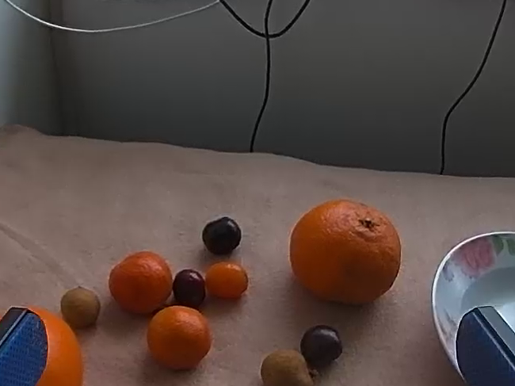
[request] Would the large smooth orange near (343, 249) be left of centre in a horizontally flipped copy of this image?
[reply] yes
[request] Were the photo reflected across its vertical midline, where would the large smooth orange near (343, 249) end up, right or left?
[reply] left
